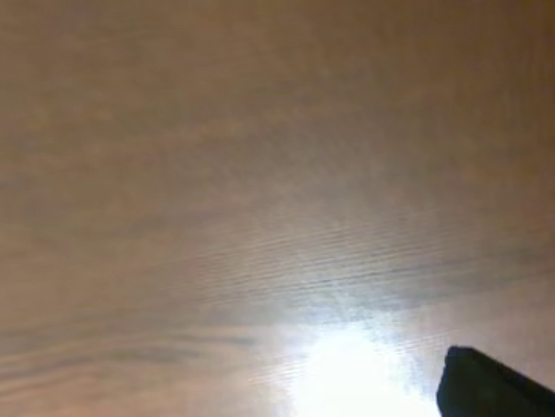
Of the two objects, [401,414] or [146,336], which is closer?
[146,336]

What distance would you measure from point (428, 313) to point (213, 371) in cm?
14.4

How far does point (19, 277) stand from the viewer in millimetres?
282

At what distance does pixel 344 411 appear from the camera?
35.4 centimetres

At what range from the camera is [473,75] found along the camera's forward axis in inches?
12.56

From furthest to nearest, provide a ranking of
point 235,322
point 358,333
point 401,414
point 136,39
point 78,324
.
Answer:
point 401,414 > point 358,333 > point 235,322 > point 78,324 > point 136,39

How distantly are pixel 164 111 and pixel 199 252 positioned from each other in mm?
87

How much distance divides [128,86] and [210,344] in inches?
6.57

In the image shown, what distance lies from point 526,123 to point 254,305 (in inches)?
7.93

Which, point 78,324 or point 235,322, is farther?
point 235,322

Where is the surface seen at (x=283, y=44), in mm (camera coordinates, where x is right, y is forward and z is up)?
(3, 288, 93)

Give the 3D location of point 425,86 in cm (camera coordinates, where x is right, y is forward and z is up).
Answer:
(8.6, 31.4, 7.3)

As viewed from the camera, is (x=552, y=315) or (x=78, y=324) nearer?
(x=78, y=324)

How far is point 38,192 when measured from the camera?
27.3 centimetres

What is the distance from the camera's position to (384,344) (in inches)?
13.74

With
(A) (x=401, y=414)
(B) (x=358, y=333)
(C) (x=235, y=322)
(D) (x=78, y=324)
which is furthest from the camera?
(A) (x=401, y=414)

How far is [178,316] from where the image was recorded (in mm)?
311

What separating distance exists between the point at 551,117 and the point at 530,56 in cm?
4.0

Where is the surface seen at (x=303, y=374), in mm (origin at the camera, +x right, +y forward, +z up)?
(16, 341, -108)

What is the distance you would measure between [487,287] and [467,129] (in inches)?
4.15

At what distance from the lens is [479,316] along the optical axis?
0.361m

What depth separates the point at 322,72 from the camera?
0.297 metres

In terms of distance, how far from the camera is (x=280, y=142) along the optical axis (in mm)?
300
